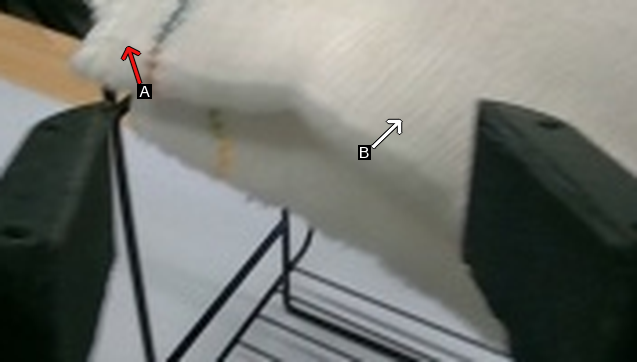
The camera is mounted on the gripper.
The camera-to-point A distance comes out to 16 cm.
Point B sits 14 cm from the camera.
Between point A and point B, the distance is 6 cm.
